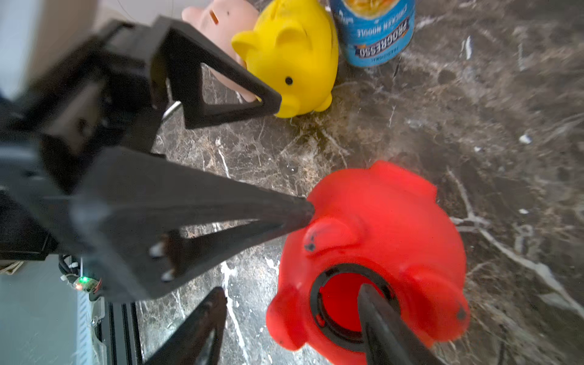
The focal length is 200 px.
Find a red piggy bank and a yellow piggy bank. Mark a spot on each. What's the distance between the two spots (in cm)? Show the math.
Red piggy bank: at (380, 236), depth ≈ 9.7 cm
Yellow piggy bank: at (289, 51), depth ≈ 18.7 cm
Offset in the image plane ≈ 14.2 cm
Depth offset = 18.7 - 9.7 = 9.0 cm
Total distance = sqrt(offset in the image plane^2 + depth offset^2) = sqrt(14.2^2 + 9.0^2) = 16.8 cm
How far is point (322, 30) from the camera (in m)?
0.195
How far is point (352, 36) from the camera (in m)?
0.223
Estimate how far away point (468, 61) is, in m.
0.204
